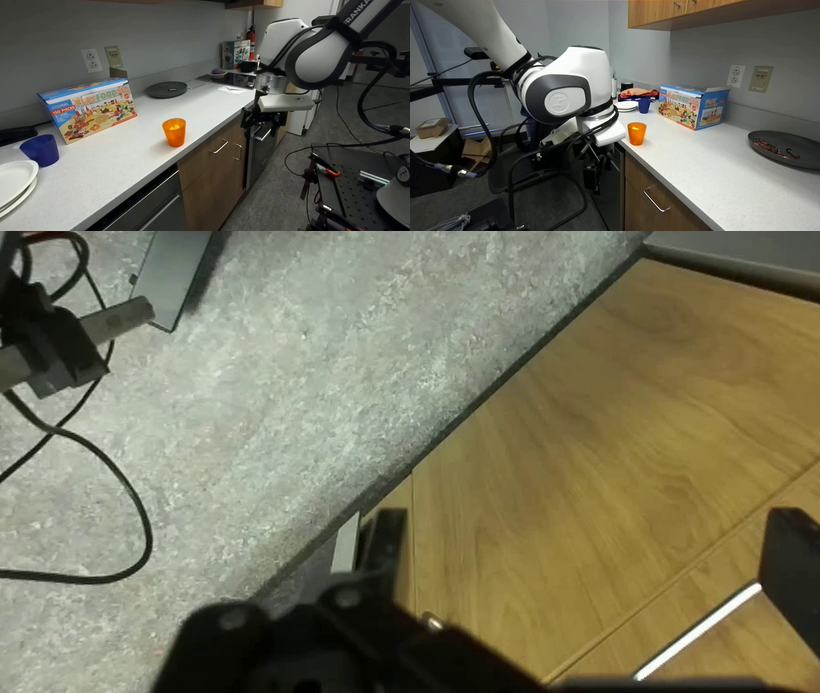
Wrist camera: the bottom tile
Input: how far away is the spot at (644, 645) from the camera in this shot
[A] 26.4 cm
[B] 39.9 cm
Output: [B]
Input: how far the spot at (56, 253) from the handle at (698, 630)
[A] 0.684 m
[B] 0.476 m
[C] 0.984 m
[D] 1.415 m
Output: [C]
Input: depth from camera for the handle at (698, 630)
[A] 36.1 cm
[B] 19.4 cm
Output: [A]
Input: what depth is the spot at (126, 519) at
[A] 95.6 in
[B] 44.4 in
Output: [B]
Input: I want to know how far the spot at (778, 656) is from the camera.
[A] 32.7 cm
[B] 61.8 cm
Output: [A]
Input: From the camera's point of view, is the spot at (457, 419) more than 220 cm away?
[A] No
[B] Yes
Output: [A]
